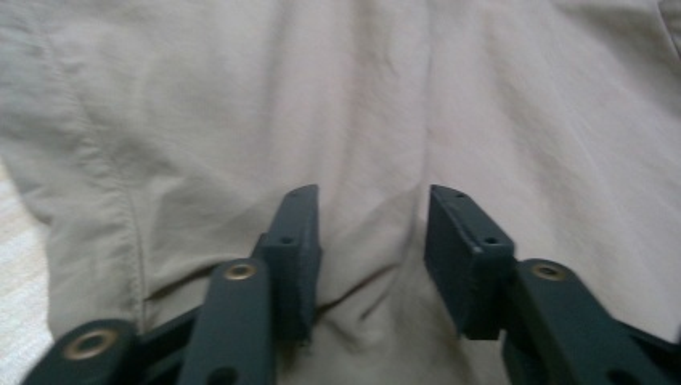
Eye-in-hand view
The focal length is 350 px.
Query: Along the camera's depth axis, how much farther is the spot at (x=580, y=124) than the spot at (x=403, y=283) (cm)? Format: JSON
Result: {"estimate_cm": 7.0}
Query: Along the camera's depth axis, how much farther is the spot at (x=493, y=24) than the spot at (x=249, y=76) (cm)? Format: JSON
Result: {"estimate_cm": 4.6}
Query: What's the distance to the spot at (x=391, y=167) from the camera position (cm)? Format: JSON
Result: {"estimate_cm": 13.6}
Query: How far from the camera would you say the spot at (x=134, y=47) is (cm)? Format: JSON
Result: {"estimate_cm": 14.5}
